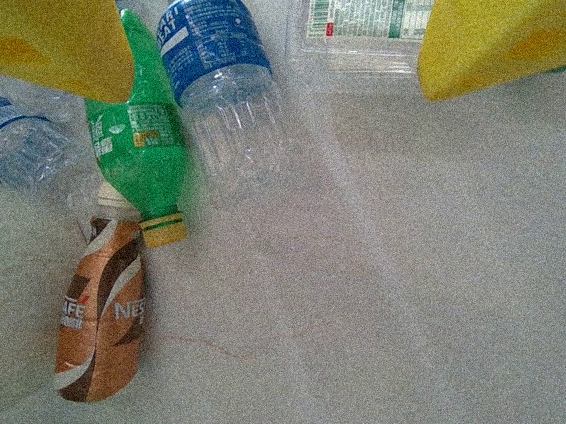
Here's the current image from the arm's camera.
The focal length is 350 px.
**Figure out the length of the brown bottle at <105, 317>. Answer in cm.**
13.6 cm

